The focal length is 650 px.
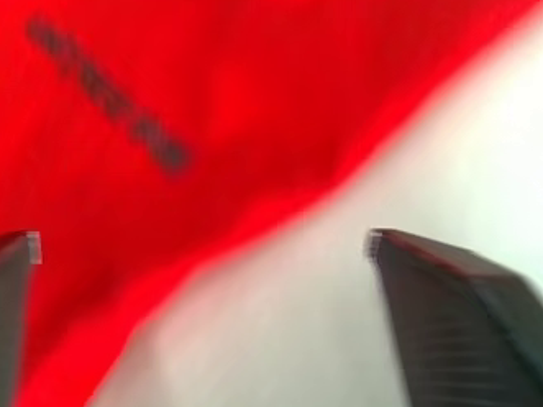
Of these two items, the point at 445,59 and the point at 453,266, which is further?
the point at 445,59

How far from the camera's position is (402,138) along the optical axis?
13.4 centimetres

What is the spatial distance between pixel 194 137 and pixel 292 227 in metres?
0.030

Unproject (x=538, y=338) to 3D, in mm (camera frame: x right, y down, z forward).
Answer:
(27, 14, 71)

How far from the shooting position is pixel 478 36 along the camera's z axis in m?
0.129

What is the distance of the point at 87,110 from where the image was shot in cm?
15.9

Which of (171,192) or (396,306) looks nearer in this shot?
(396,306)

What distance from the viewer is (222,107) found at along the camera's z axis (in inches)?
5.65

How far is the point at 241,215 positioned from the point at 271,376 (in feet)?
0.108

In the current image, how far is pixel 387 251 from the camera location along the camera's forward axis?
4.15 inches

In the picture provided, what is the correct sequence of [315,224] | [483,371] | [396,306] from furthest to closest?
[315,224] → [396,306] → [483,371]

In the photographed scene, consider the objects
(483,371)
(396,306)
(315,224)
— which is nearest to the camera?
(483,371)

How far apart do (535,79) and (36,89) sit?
0.119 meters

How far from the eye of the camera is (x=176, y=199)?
0.465ft

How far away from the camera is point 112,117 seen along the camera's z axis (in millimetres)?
155

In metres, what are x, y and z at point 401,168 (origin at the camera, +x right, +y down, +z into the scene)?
(0.025, -0.007, 0.133)

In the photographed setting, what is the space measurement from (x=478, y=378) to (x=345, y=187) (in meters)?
0.065

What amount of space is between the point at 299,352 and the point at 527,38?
7.5 centimetres

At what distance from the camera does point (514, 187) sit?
125 millimetres

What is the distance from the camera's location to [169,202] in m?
0.142

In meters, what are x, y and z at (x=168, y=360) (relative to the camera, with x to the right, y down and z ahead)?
(-0.023, 0.035, 0.143)
